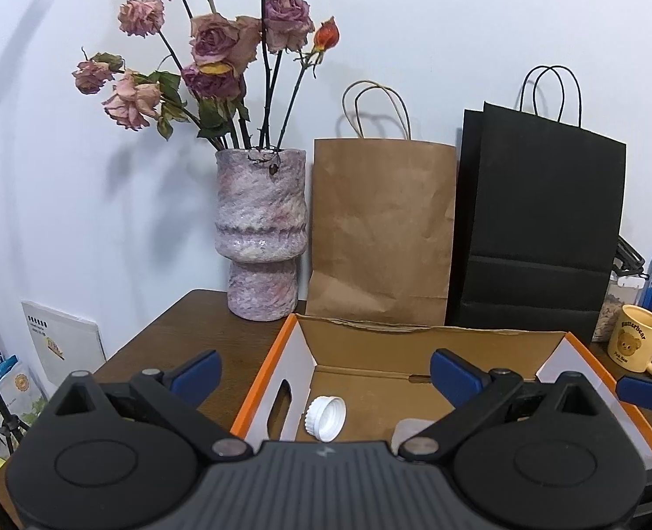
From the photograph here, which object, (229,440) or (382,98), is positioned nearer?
(229,440)

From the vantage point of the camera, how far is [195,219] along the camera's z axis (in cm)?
56.2

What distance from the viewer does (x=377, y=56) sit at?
433 millimetres

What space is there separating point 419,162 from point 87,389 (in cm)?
43.9

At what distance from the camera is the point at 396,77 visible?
44.0 centimetres

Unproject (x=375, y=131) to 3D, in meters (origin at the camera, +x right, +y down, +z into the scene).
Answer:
(0.075, -0.205, 0.472)

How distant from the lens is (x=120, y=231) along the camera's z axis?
0.595 metres

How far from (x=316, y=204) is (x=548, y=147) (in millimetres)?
345

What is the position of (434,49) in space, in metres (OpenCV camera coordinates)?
(0.169, -0.340, 0.413)

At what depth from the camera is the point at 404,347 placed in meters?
0.341

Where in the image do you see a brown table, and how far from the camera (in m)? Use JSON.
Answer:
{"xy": [183, 329], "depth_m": 0.430}

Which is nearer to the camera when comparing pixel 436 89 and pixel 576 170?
pixel 576 170

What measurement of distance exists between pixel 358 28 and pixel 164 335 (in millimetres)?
547

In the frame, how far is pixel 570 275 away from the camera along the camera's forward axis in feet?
1.231

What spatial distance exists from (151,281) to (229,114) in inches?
16.21

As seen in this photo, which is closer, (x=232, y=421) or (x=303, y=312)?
(x=232, y=421)

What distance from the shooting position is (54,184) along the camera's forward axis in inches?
23.12

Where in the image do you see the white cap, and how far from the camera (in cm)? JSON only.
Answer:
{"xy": [326, 418], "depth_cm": 25.7}

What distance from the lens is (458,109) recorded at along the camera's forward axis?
0.440 meters
